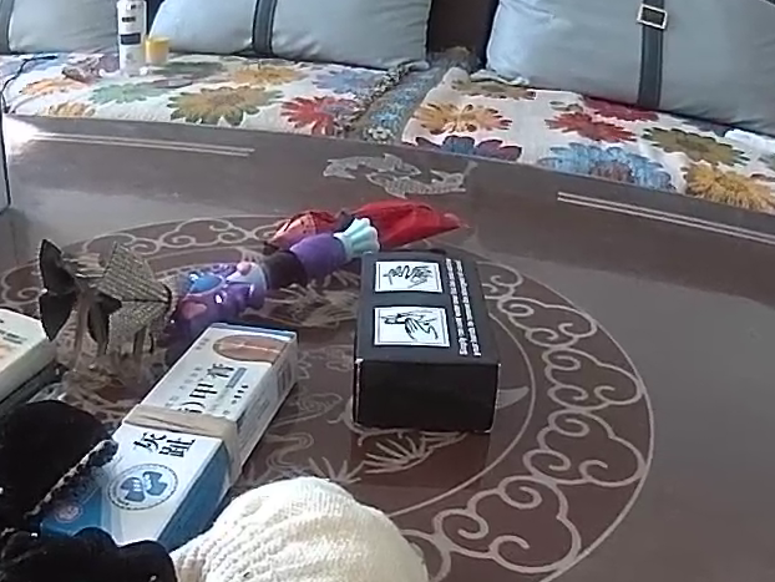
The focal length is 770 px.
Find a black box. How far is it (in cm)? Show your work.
Position in the image: (427, 368)
Endpoints: (355, 337), (493, 343)
Apparent size = √((493 - 355)² + (343 - 337)²) = 138 px
Physical size ≈ 5.6 cm
Distance from the camera = focal length × physical size / apparent size = 770 × 5.6 / 138 = 31.2 cm
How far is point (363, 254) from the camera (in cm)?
40.5
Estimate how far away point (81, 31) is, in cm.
132.0
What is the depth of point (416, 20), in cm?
127.0
